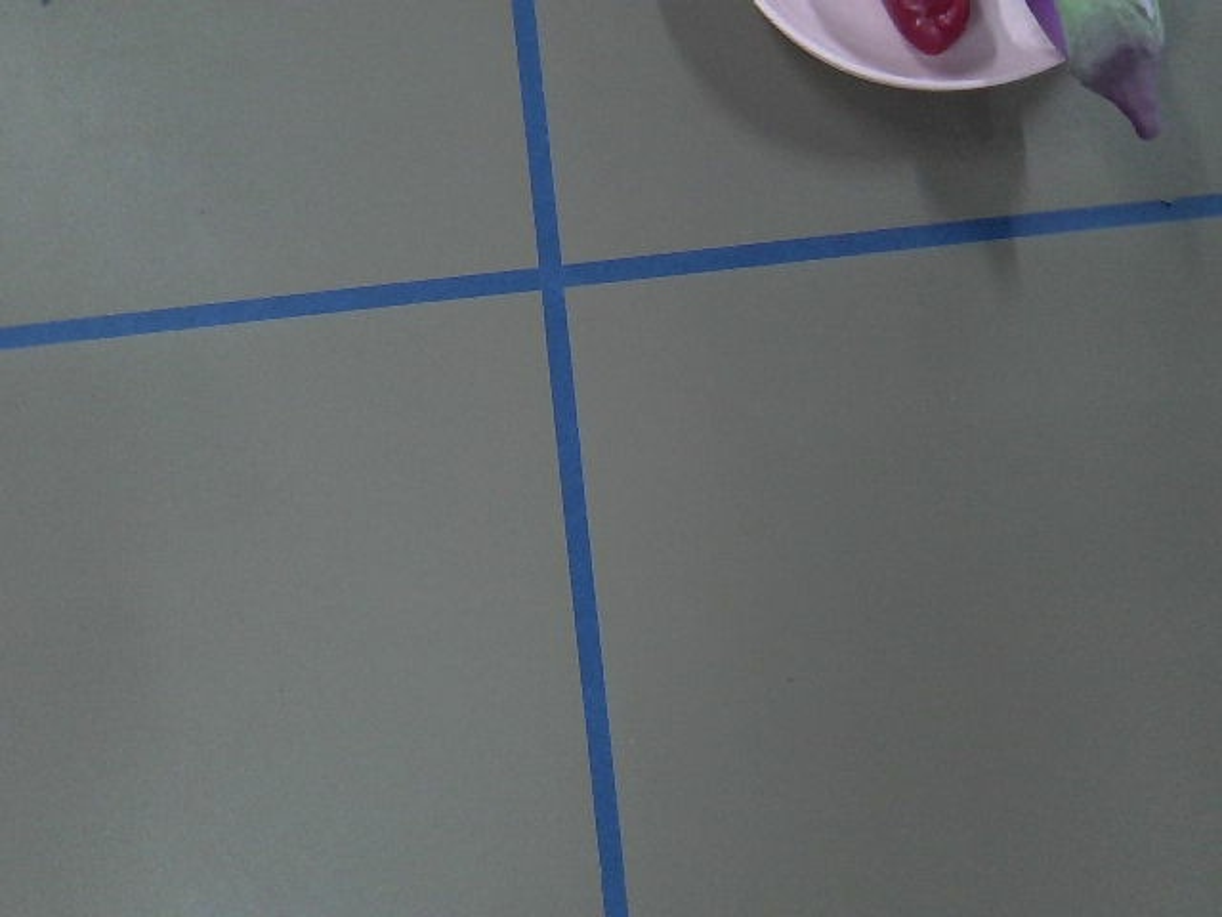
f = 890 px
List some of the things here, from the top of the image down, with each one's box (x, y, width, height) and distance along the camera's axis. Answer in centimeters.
1. pink plate: [754, 0, 310, 92], 37.7 cm
2. purple green eggplant toy: [1027, 0, 138, 139], 31.9 cm

